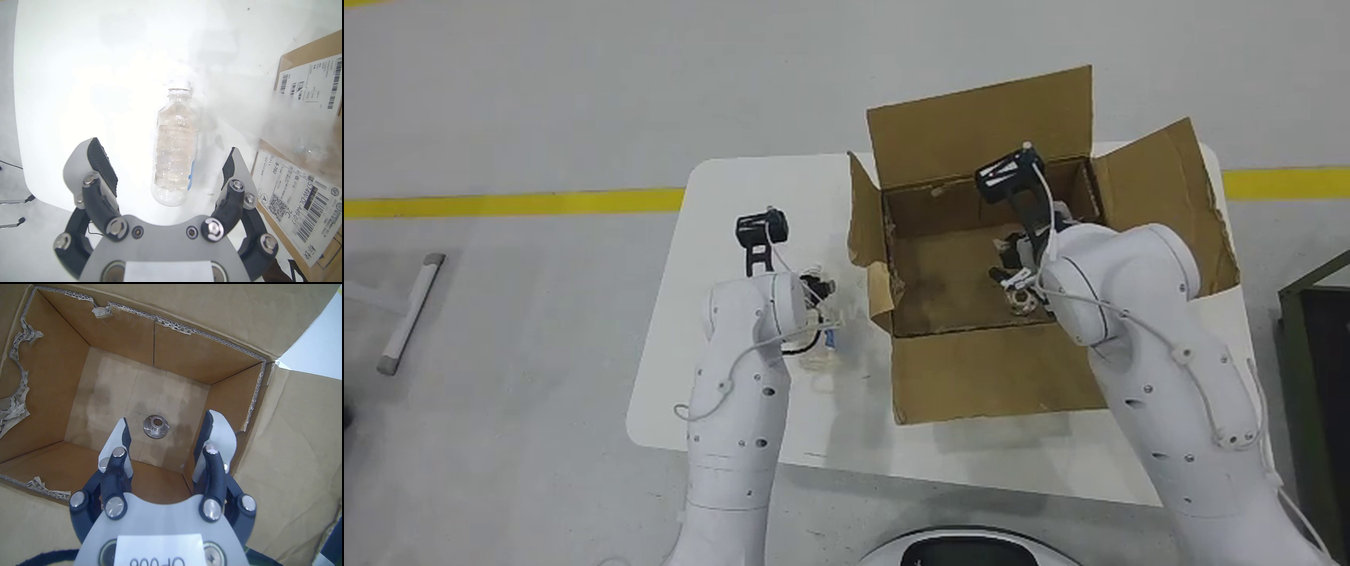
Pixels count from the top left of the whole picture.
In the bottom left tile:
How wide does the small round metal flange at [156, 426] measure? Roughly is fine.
61 mm
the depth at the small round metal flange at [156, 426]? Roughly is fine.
302 mm
